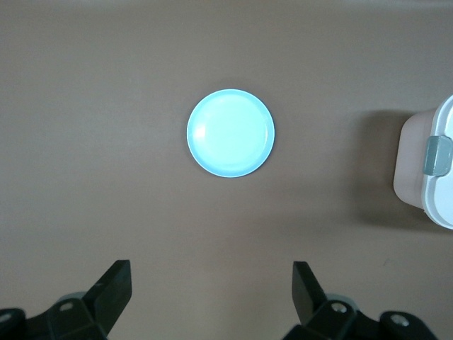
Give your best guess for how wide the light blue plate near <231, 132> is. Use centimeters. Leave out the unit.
18.6

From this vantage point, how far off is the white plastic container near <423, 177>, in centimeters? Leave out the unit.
46.6

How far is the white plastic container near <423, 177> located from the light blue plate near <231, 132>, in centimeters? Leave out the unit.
36.6

